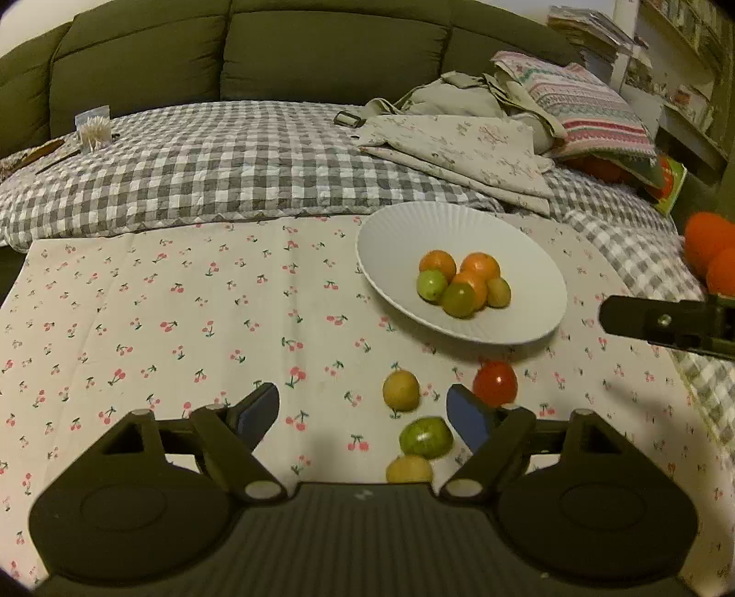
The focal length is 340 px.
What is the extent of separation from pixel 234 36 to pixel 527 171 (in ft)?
2.584

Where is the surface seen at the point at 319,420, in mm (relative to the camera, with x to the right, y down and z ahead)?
(-30, 76, 224)

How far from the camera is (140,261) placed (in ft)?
1.053

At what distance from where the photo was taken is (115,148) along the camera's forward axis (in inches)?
15.82

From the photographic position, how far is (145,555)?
0.036m

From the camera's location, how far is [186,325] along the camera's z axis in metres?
0.268

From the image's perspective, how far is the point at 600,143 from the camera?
0.483 meters

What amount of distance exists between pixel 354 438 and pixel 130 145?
1.742 ft

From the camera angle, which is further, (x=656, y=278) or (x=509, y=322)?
(x=656, y=278)

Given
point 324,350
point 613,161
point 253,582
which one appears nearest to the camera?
point 253,582

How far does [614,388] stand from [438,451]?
0.201 meters

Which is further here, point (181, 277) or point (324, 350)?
point (181, 277)

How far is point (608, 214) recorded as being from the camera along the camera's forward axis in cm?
50.0

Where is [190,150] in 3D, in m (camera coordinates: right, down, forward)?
(-0.233, -0.213, 0.383)

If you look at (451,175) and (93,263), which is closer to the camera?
(93,263)

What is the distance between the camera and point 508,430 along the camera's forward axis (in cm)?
8.2

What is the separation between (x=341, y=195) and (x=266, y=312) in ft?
0.613

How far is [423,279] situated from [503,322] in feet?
0.266

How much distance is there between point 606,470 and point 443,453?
168 mm

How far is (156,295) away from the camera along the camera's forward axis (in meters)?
0.287

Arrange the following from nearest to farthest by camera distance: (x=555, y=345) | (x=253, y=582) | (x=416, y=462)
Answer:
(x=253, y=582) → (x=416, y=462) → (x=555, y=345)

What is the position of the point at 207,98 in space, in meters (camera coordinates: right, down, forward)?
(-0.400, -0.541, 0.693)

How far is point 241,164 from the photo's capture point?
383 mm
